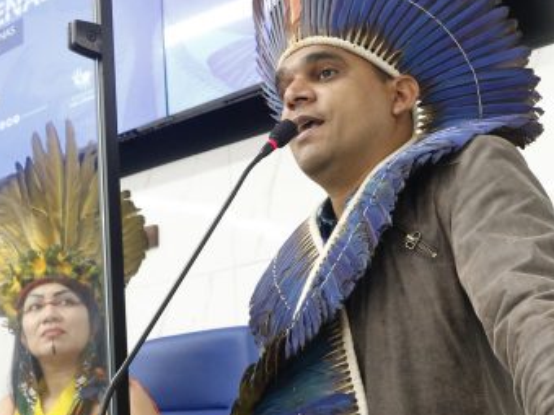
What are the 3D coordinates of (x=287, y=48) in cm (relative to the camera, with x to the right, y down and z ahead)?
(2, -25, 158)

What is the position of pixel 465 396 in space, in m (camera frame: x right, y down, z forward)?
(0.22, 0.23, 1.23)

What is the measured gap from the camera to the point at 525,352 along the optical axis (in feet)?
3.23

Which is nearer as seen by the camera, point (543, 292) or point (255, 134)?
point (543, 292)

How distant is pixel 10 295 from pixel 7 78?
0.36m

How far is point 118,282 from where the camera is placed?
1.51m

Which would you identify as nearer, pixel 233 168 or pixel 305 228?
pixel 305 228

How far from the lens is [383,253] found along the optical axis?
4.42 ft

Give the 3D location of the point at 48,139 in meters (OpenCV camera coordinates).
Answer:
(-0.38, -0.11, 1.64)

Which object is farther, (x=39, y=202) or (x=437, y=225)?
(x=39, y=202)

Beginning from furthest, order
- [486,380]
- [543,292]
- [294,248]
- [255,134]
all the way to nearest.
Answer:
[255,134]
[294,248]
[486,380]
[543,292]

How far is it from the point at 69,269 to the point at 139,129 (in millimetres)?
1662

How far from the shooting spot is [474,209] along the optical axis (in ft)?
3.93

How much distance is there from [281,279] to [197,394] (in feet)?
2.37

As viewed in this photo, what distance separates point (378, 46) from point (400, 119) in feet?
0.37

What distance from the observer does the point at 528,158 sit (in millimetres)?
2392

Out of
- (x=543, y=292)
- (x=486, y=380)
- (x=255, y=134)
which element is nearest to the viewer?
(x=543, y=292)

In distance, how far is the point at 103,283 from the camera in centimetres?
153

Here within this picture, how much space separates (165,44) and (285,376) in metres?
1.99

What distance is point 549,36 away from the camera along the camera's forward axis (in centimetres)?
240

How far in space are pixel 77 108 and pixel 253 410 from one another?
2.04 ft

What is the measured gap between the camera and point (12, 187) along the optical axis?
1581 mm

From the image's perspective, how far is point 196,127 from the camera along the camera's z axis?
3.07 meters
